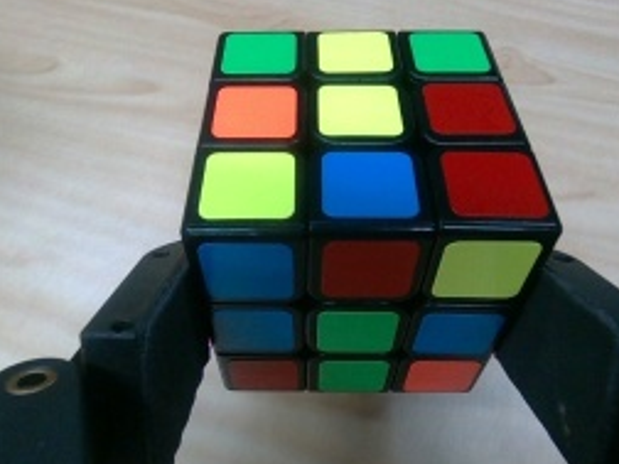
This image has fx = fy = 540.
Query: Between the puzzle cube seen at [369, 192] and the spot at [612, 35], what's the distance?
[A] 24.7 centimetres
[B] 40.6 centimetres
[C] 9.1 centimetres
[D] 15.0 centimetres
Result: A
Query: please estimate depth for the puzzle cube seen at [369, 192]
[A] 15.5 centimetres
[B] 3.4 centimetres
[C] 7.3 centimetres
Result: C
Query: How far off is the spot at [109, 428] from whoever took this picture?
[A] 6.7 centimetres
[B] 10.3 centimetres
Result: A
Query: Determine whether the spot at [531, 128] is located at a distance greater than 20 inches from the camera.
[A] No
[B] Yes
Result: A
